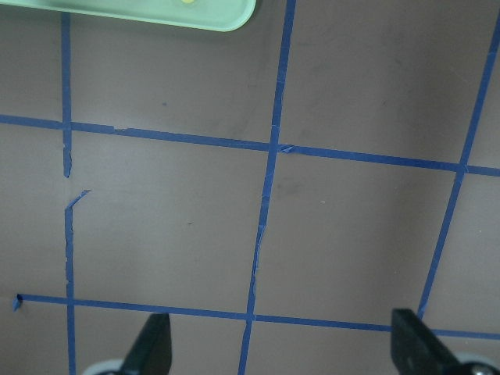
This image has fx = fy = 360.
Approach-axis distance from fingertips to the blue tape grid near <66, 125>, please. 27 centimetres
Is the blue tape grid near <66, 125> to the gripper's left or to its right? left
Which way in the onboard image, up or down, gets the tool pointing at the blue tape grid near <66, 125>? up
